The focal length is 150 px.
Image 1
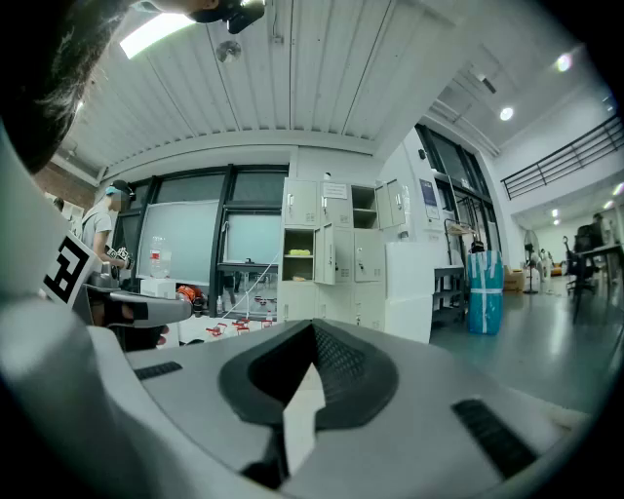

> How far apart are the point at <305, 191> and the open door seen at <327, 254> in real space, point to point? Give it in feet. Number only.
2
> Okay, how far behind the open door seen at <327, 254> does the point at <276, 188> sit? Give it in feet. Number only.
4
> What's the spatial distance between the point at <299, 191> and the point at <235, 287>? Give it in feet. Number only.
5
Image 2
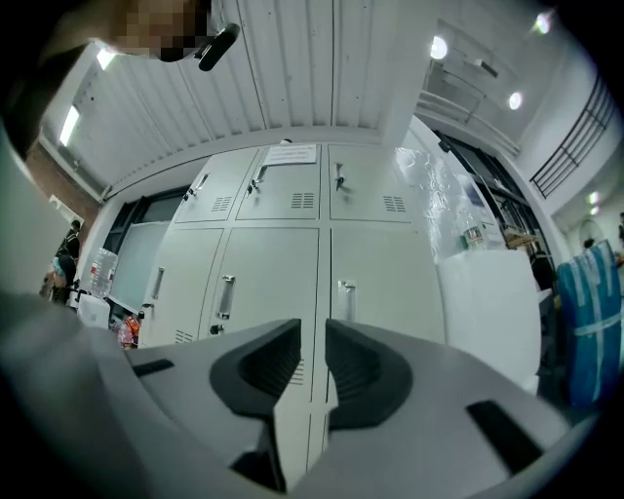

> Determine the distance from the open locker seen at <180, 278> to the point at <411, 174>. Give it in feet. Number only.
3
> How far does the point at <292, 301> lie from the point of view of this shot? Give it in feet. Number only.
1
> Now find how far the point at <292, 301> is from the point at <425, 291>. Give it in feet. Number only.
1
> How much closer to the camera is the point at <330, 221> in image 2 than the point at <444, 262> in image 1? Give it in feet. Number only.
5
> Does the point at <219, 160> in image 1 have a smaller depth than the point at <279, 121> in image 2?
No.
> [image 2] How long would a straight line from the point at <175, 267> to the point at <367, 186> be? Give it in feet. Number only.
2
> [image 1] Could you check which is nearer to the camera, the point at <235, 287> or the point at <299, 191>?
point at <299, 191>
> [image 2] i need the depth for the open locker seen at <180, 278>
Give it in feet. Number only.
1
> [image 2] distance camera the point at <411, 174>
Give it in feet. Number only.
2
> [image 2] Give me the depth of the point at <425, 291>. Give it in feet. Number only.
1
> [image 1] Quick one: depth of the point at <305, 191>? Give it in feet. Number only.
4
